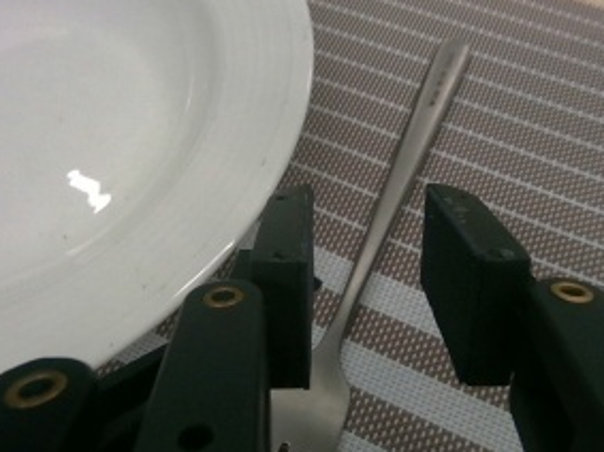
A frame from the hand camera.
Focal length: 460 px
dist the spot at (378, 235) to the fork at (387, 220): 0.6 cm
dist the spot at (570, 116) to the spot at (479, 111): 3.4 cm
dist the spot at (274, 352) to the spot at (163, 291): 3.8 cm
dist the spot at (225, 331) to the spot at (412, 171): 10.4 cm
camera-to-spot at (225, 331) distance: 6.8 cm
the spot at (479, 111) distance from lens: 16.8 cm
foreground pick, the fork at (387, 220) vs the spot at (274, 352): The spot at (274, 352)
